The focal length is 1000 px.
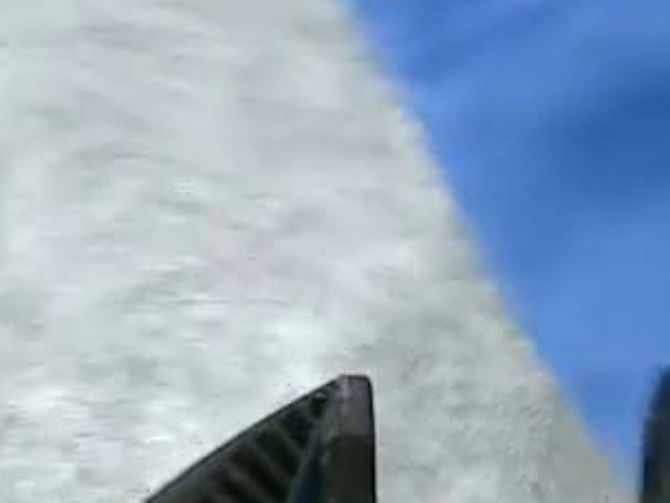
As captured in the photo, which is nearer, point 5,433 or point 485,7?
point 485,7

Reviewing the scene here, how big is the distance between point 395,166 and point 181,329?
0.177 feet

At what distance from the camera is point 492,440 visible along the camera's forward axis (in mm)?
204

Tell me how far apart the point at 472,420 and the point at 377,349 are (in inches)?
0.98

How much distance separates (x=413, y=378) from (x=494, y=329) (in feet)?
0.063

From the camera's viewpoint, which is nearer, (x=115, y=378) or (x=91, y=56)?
(x=91, y=56)

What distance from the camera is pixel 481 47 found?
171 mm

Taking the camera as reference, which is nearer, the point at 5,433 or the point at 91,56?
the point at 91,56

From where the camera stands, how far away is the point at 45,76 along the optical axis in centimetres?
17.9

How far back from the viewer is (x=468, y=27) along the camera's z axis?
17.0 centimetres

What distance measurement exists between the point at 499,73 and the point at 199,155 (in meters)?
0.056

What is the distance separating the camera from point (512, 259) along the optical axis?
0.188 metres

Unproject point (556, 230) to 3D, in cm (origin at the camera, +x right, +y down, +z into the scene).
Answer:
(4.1, -0.4, 18.4)

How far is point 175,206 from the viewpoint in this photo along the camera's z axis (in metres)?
0.188

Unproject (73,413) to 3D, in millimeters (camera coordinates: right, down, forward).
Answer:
(-53, 33, 210)

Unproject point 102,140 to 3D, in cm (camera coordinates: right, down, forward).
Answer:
(-4.1, -2.0, 18.3)

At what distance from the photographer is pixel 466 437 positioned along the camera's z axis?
204 mm

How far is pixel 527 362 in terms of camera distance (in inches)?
7.73

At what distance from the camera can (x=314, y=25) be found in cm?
17.3

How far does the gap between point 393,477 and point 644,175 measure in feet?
0.265

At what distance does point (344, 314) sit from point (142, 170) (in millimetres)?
47
